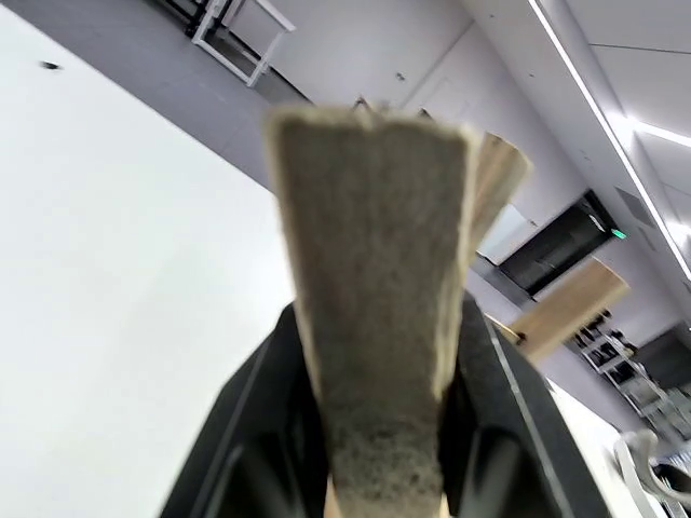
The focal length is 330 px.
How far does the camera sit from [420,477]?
0.066 m

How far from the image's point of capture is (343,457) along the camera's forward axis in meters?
0.064

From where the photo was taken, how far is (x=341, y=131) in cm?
4.5

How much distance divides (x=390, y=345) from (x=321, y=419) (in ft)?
0.065

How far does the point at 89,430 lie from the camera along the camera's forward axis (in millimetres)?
171

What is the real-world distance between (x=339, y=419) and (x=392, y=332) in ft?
0.065

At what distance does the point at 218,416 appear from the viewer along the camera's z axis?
5.6 centimetres

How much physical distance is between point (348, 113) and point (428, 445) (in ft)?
0.194

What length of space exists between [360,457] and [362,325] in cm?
3.0

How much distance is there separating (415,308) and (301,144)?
0.100 ft

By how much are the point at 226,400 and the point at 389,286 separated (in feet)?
0.115

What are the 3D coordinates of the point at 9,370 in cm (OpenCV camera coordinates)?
(-17.7, 4.7, 16.4)

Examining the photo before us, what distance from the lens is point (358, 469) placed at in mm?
66

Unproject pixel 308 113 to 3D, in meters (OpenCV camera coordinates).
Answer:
(-0.007, -0.022, 0.045)

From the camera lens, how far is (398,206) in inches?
1.96

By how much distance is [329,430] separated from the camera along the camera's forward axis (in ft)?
0.199

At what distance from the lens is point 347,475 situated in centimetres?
6.6

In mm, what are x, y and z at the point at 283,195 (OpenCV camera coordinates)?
(-11, -13, 50)
